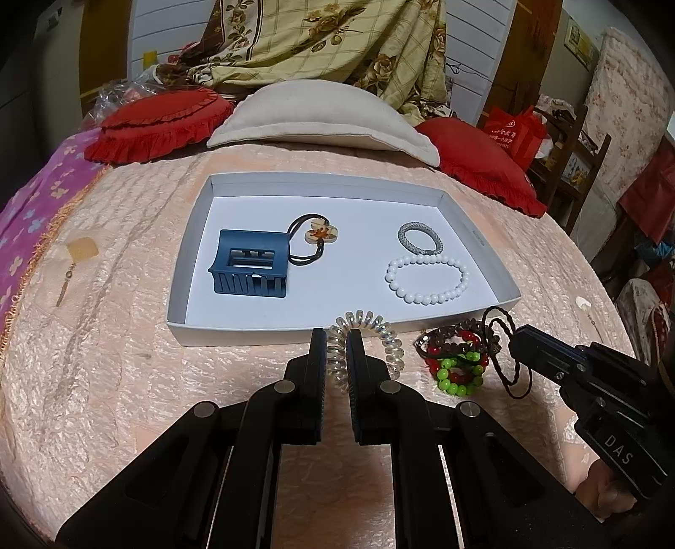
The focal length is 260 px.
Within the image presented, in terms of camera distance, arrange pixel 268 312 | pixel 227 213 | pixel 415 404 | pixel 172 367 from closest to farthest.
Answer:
pixel 415 404 < pixel 172 367 < pixel 268 312 < pixel 227 213

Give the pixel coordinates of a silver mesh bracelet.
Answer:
(419, 239)

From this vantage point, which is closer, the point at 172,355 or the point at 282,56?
the point at 172,355

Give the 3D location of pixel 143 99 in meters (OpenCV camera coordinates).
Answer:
(-0.436, -0.408, 0.367)

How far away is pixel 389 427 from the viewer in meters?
0.066

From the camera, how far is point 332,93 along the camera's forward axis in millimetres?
413

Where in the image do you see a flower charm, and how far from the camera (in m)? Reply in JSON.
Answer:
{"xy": [320, 230], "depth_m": 0.274}

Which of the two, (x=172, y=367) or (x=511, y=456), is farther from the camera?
(x=172, y=367)

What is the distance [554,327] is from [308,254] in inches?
13.41

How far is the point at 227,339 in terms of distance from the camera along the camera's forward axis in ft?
0.566

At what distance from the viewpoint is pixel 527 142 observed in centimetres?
83.8

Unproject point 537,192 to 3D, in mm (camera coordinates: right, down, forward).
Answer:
(958, -395, 895)

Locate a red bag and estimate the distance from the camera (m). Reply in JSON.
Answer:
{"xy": [512, 135], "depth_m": 0.881}

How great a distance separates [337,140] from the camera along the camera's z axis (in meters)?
0.422

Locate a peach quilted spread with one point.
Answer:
(105, 380)

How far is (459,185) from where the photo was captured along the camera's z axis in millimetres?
472

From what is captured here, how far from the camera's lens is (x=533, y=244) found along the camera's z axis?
393 millimetres

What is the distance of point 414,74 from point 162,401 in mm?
1165

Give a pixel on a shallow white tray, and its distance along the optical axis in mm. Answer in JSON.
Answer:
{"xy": [478, 237], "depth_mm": 304}

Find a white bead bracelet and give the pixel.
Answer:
[425,279]

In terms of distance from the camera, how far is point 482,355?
0.669 feet

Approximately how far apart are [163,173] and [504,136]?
53.53 inches

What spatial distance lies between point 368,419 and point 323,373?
0.085 feet
